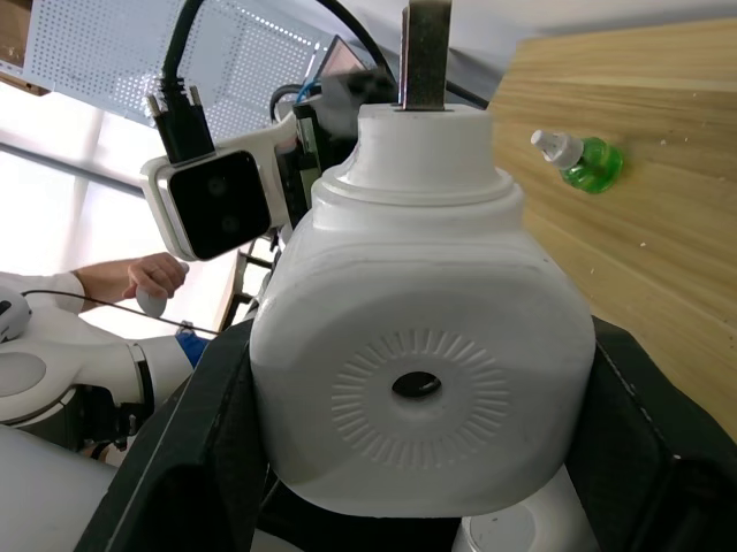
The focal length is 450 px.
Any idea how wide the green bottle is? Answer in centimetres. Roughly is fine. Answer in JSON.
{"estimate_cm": 4}
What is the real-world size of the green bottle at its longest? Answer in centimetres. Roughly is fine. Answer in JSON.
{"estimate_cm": 9}
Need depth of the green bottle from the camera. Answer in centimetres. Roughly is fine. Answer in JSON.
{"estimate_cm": 39}
